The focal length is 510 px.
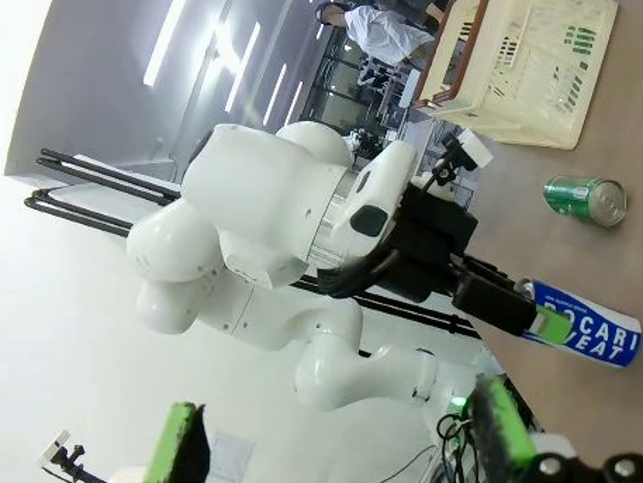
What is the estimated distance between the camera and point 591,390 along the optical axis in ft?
1.500

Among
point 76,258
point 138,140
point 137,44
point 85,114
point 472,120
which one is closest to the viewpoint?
point 472,120

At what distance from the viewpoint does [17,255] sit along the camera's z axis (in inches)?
74.02

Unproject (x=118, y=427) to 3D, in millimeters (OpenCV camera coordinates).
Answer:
(-913, 819, 2037)

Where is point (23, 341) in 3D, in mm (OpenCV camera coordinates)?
(-1331, 430, 1955)

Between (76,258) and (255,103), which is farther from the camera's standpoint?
(255,103)

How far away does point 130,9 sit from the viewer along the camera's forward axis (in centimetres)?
236.3

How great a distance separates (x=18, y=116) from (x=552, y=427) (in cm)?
213.5

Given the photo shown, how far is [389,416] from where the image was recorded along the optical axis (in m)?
2.060

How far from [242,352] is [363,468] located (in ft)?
2.514

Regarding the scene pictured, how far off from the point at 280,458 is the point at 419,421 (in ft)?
2.073

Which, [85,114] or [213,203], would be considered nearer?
[213,203]

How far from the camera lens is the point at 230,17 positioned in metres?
3.880

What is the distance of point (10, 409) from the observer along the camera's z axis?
203.6cm

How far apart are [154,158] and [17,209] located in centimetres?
174.5

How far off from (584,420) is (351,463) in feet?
6.025

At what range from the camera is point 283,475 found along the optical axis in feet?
6.885

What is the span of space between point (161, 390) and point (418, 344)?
1.087 meters

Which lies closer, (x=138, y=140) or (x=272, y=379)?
(x=272, y=379)

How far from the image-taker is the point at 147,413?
6.620 ft

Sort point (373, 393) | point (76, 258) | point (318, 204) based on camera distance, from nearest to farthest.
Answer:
1. point (318, 204)
2. point (373, 393)
3. point (76, 258)

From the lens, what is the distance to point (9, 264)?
6.190 feet

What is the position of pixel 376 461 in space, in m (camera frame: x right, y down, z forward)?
(0.238, 0.974, 2.097)
